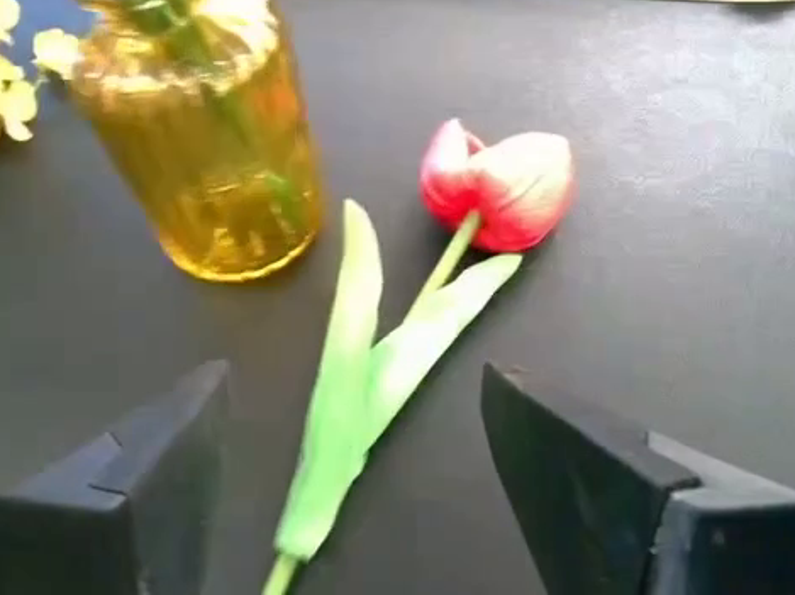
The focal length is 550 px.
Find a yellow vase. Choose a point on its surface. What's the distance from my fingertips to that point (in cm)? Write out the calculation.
Where the fingertips would meet: at (374, 384), depth ~ 10.9 cm
Yellow vase: at (205, 134), depth ~ 14.2 cm
Ahead = object depth - fingertip depth = 14.2 - 10.9 = 3.3 cm
Right of the fingertips ~ -4.0 cm
Down from the fingertips ~ -5.9 cm
Total distance = sqrt(ahead**2 + right**2 + down**2) = sqrt(3.3**2 + (-4.0)**2 + (-5.9)**2) = 7.9 cm
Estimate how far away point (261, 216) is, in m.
0.168
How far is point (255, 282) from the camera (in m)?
0.192
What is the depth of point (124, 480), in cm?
6.2
